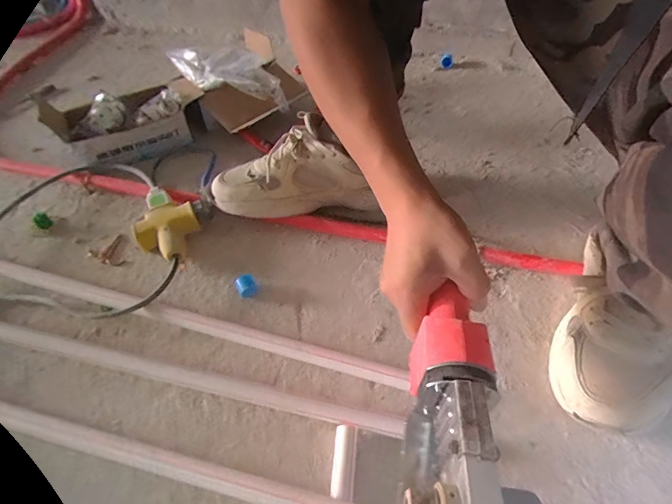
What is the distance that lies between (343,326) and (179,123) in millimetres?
473

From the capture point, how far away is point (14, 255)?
0.55 meters

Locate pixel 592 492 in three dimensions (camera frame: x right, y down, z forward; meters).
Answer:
(0.234, 0.220, 0.353)

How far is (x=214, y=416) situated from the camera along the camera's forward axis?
1.338 feet

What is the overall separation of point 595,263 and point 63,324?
2.033 feet

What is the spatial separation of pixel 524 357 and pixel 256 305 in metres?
0.32

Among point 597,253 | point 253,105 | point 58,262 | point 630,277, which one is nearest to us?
point 630,277

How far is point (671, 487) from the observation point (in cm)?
35.3

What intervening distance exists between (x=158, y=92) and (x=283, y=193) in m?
0.34

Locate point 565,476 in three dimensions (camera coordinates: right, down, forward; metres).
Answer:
(0.216, 0.211, 0.364)

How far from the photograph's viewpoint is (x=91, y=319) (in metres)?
0.47

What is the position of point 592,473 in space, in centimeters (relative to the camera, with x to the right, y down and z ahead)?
(24.0, 20.7, 36.2)

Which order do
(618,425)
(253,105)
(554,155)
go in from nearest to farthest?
(618,425) < (554,155) < (253,105)

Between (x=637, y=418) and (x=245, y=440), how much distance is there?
1.232 feet

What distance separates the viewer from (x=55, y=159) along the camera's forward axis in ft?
2.34

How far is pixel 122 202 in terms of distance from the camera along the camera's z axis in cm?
62.1

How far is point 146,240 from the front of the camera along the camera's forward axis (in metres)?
0.54

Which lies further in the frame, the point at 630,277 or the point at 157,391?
the point at 157,391

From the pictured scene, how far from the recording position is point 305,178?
1.742 ft

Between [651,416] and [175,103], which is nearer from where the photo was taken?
[651,416]

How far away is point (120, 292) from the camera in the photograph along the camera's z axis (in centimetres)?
50.2

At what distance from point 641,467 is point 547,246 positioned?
10.92 inches
